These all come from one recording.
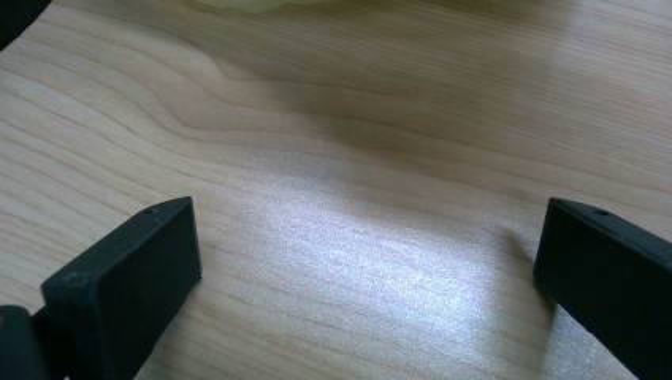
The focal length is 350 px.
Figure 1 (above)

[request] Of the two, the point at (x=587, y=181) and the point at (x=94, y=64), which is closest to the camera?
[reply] the point at (x=587, y=181)
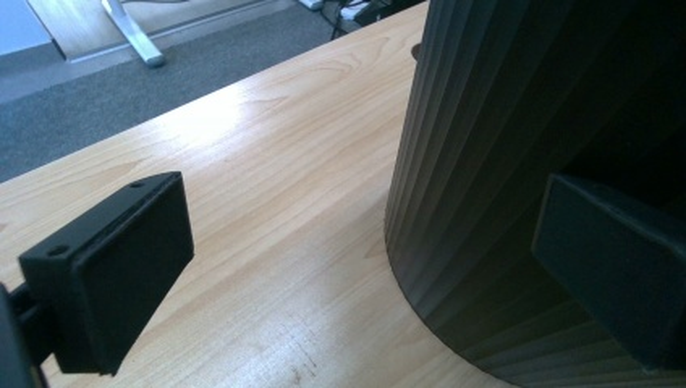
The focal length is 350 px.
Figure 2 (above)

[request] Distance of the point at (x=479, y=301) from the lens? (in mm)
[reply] 165 millimeters
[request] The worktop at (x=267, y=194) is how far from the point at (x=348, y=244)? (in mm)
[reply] 73 millimeters
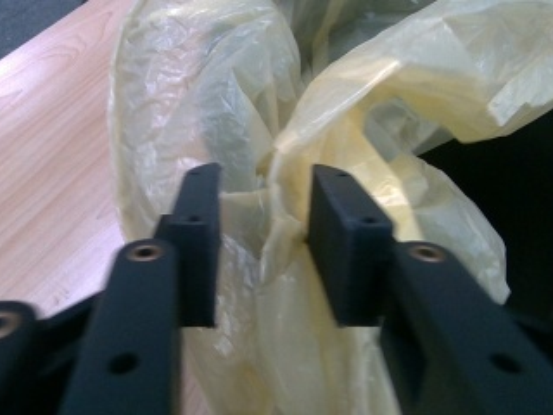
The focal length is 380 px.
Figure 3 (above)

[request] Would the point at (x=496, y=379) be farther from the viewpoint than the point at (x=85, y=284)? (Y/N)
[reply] N
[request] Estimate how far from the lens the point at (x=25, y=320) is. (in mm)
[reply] 57 millimeters
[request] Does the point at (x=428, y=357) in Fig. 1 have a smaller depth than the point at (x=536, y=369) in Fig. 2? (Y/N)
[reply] Y
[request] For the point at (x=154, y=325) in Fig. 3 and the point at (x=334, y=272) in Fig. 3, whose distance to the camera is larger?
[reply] the point at (x=334, y=272) in Fig. 3
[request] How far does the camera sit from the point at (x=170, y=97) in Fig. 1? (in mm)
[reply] 126 millimeters
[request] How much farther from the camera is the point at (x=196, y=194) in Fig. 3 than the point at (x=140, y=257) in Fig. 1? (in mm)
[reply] 29 millimeters
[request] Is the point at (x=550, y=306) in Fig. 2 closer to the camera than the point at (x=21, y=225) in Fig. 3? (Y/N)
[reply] Y
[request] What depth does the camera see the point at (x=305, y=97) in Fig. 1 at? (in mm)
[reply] 125 millimeters
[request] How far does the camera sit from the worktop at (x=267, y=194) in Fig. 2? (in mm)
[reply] 266 millimeters
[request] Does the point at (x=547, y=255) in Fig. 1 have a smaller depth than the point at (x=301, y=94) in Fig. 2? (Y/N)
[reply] Y
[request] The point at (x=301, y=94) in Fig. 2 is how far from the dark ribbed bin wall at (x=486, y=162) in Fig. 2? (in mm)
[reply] 253 millimeters
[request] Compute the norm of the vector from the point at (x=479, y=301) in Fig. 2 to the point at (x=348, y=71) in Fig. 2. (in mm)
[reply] 269 millimeters
